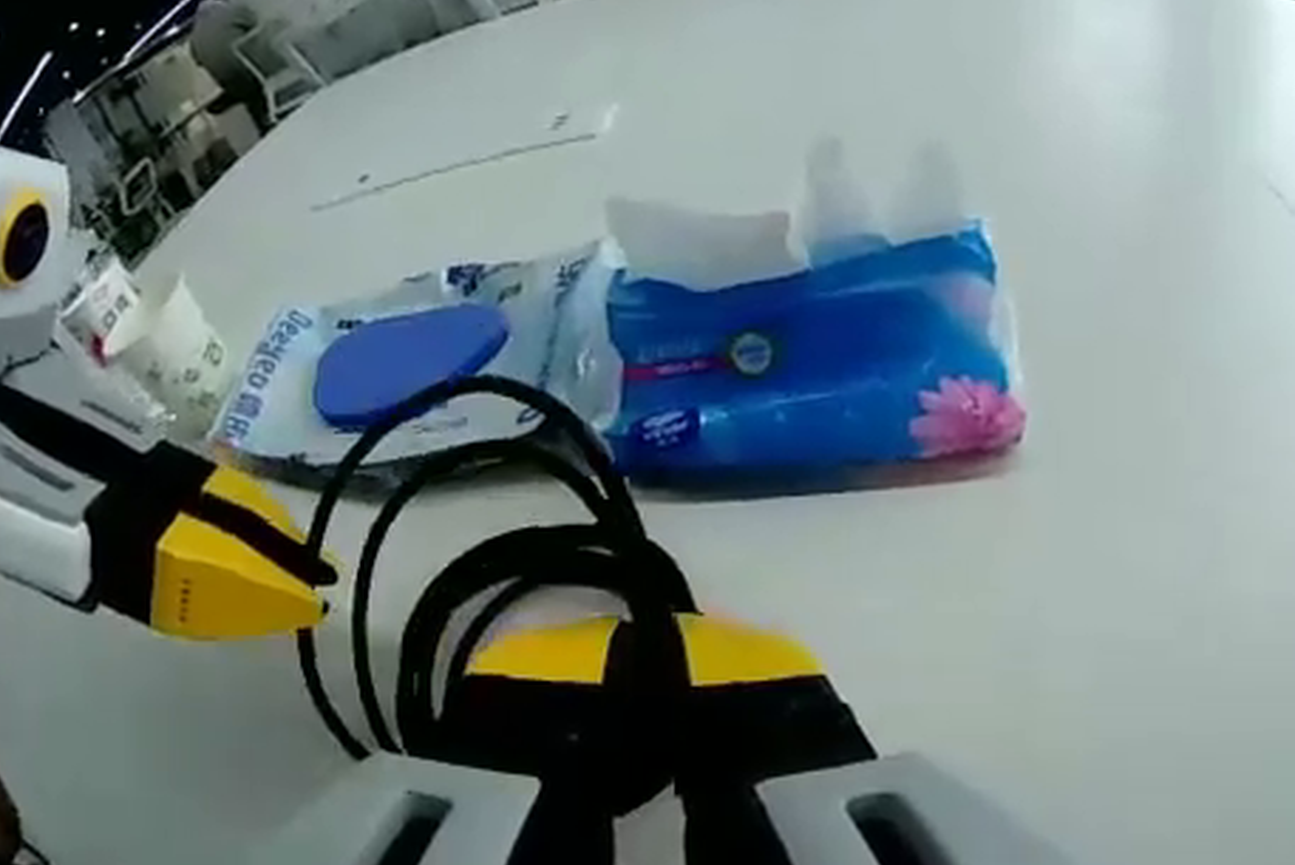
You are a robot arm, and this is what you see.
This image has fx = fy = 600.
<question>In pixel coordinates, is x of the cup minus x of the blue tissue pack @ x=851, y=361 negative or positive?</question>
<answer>Negative.</answer>
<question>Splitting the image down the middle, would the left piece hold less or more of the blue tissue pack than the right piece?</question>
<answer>Less.</answer>
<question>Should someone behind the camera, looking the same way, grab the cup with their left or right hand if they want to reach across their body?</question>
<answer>Right.</answer>
